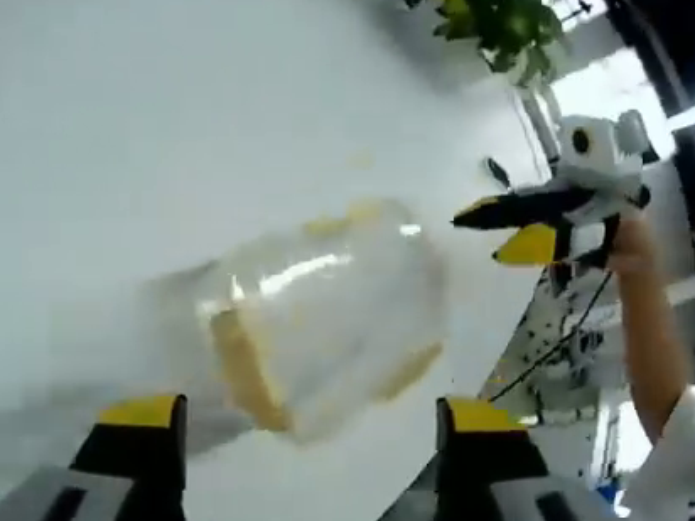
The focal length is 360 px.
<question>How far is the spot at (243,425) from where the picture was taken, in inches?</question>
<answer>It's roughly 8.2 inches from the lens.</answer>
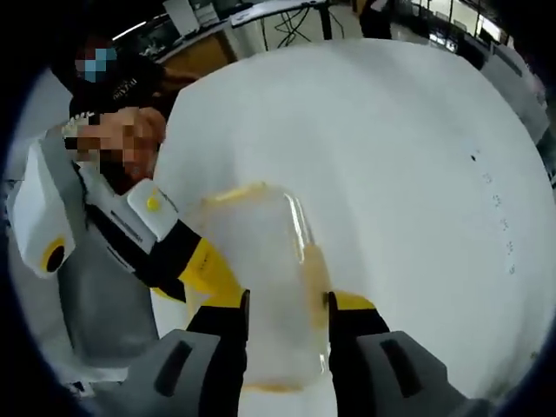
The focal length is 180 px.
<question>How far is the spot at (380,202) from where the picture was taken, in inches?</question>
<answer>It's roughly 7.7 inches from the lens.</answer>
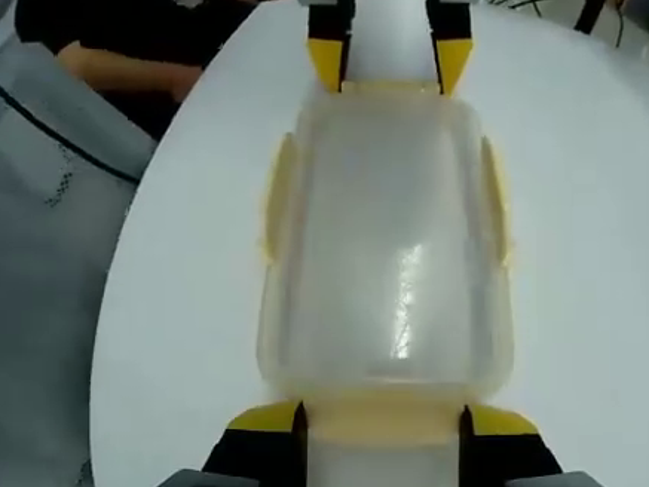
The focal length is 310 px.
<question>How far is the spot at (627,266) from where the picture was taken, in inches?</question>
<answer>It's roughly 5.2 inches from the lens.</answer>
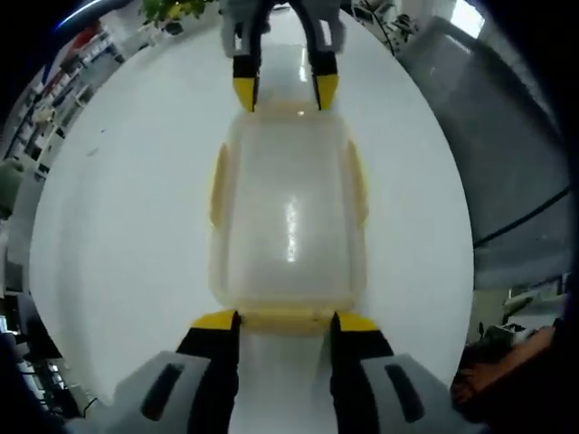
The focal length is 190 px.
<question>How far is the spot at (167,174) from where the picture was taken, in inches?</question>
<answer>It's roughly 6.5 inches from the lens.</answer>
